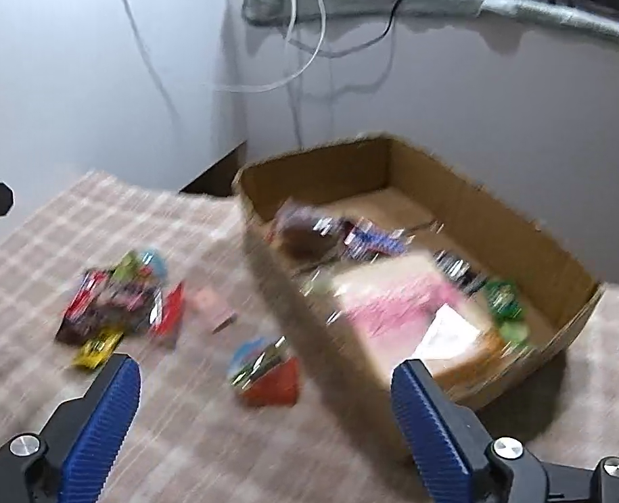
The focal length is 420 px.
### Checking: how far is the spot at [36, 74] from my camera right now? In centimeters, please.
39.5

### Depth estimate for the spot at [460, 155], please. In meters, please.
0.682

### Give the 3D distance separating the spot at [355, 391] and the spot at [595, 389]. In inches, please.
6.9

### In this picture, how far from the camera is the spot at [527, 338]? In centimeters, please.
25.5

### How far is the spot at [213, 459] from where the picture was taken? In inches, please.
8.3

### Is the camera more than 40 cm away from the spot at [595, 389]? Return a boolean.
False

